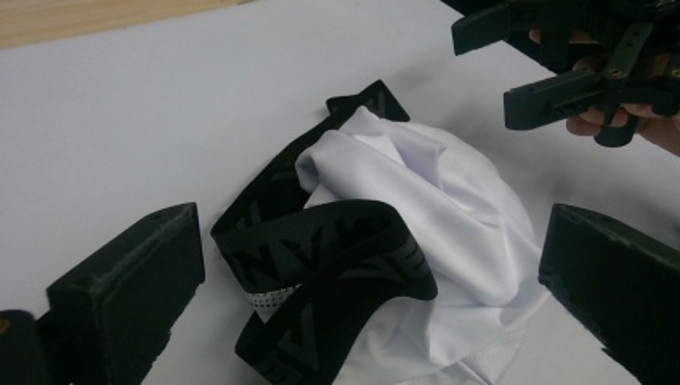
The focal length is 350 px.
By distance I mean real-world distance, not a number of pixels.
A straight line from the spot at pixel x=522, y=145 to the spot at pixel x=299, y=267 would be 0.27 meters long.
The direct distance between the spot at pixel x=449, y=129 and the spot at pixel x=202, y=353 works out to 0.25 meters.
The spot at pixel x=412, y=271 appears at a camera distance of 0.12 meters.
